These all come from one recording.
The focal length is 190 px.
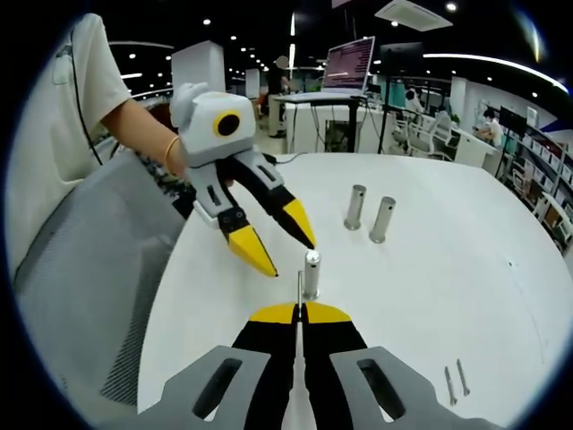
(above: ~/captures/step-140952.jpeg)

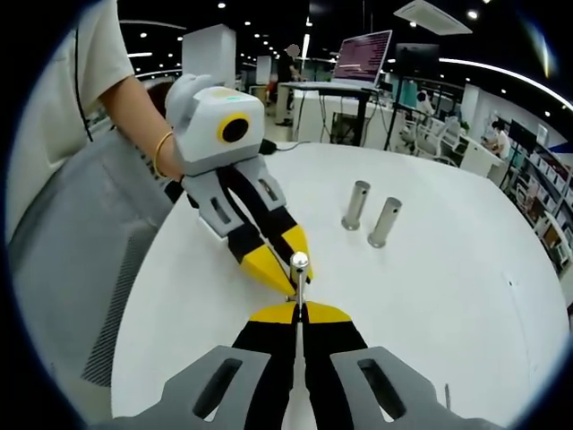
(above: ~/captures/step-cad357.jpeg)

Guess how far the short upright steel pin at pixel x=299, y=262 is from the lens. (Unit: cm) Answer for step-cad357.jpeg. 13 centimetres.
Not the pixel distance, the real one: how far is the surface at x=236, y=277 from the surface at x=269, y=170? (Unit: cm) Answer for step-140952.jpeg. 13 centimetres.
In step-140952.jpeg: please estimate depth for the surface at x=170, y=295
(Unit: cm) 18 centimetres.
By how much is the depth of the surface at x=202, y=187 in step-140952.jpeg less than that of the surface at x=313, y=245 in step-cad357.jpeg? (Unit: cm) 6 centimetres.
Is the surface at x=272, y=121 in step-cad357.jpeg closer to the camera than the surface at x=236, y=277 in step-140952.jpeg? No.
